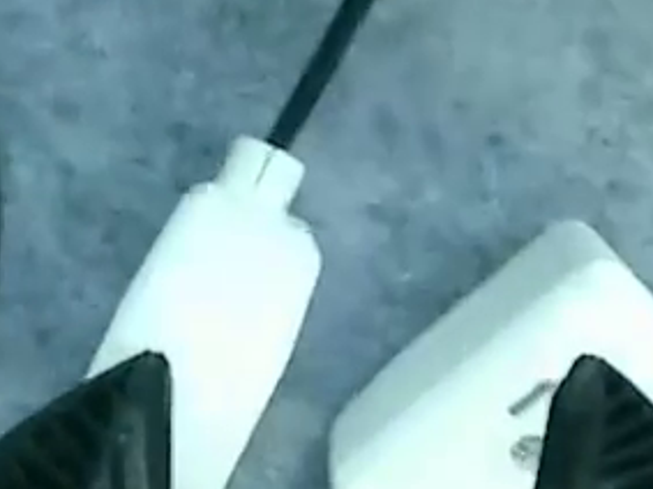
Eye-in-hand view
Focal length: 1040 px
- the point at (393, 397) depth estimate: 14.1 centimeters
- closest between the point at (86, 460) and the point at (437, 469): the point at (86, 460)
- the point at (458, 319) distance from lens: 14.3 centimeters
